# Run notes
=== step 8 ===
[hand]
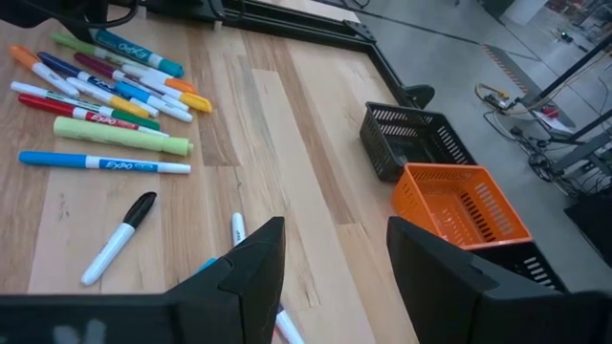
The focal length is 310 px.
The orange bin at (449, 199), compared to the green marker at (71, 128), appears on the right side in the image.
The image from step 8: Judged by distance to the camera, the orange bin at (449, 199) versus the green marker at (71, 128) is farther.
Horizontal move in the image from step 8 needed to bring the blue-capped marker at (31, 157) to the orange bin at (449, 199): right.
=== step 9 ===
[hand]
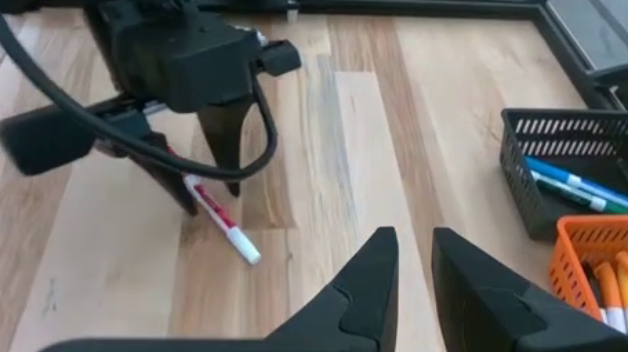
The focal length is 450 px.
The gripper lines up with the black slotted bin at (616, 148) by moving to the right.
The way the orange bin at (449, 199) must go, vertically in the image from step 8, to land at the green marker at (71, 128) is up.
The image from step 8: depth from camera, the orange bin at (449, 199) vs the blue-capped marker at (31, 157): farther
